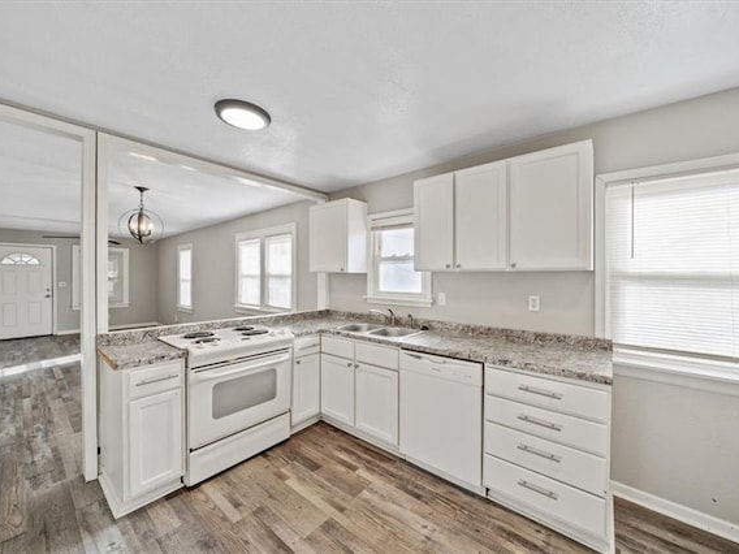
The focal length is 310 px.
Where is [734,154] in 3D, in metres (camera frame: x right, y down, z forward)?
(1.99, -0.67, 1.56)

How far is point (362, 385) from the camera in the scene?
103 inches

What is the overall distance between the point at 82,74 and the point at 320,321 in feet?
8.43

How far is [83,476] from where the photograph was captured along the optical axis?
225cm

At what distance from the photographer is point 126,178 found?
3.53 metres

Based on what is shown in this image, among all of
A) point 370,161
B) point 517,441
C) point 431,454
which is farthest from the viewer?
point 370,161

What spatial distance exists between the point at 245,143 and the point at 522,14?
6.73ft

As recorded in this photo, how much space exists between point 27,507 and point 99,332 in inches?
40.9

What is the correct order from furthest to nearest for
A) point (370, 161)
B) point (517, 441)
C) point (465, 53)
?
point (370, 161), point (517, 441), point (465, 53)

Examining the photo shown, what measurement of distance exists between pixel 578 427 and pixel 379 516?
48.5 inches

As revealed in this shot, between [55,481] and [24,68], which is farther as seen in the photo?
[55,481]

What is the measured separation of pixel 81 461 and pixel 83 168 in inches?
83.1

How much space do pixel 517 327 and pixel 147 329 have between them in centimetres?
283

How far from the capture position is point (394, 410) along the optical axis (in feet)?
7.81

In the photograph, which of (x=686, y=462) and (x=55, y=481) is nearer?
(x=686, y=462)

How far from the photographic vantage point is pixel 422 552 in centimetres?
156

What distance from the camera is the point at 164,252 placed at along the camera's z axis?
8.28 metres

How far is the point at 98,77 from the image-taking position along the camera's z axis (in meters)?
1.71

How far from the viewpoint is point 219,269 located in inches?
245

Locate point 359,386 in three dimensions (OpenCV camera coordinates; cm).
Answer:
(-7, 93, 263)

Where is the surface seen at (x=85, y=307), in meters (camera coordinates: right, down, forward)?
(-1.87, 0.20, 2.17)

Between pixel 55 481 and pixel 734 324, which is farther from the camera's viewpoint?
pixel 55 481

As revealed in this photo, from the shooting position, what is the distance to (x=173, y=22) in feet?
4.33
